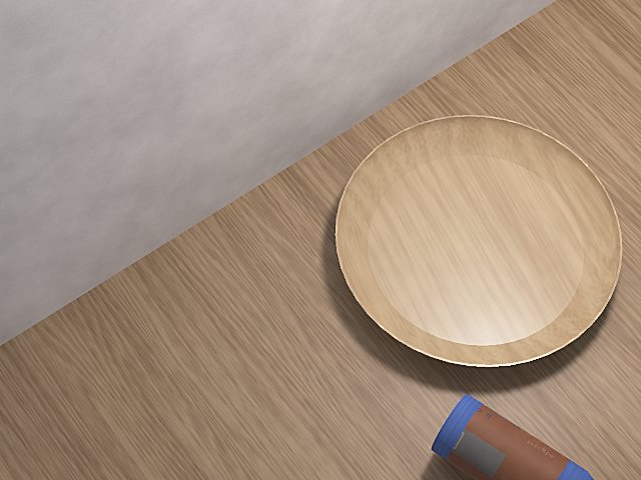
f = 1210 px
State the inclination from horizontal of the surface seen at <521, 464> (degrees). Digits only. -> 14
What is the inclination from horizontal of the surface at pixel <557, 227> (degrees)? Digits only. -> 0
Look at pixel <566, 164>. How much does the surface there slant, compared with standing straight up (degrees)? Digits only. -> 48
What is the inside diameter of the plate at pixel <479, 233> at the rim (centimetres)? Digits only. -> 23.9
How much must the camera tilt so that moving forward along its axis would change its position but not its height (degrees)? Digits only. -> 61
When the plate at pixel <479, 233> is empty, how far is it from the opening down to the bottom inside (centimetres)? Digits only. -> 2.2
